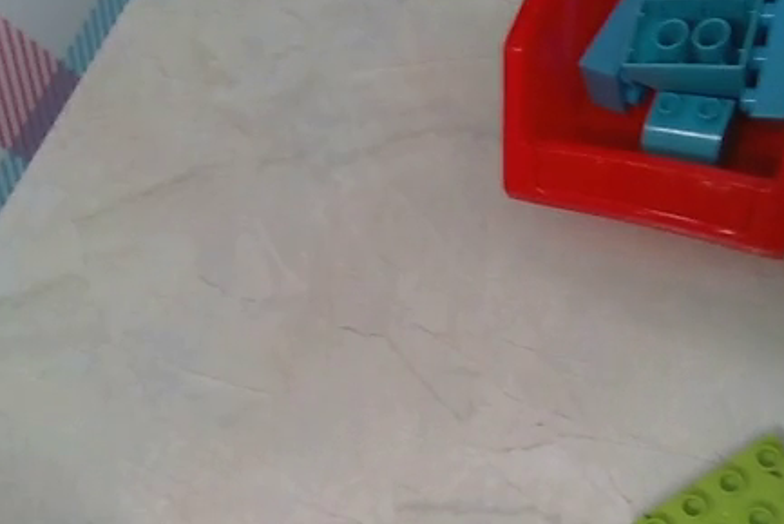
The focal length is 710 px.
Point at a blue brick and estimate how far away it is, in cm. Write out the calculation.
Location: (685, 126)
Edge pixels: (646, 118), (725, 132)
Size in pixels = √((725 − 646)² + (132 − 118)²) = 80 px
Real size ≈ 3.2 cm
Depth = focal length × real size / size in pixels = 710 × 3.2 / 80 = 28.4 cm
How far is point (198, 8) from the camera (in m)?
0.511
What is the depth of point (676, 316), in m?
0.300
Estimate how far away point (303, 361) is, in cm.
37.9
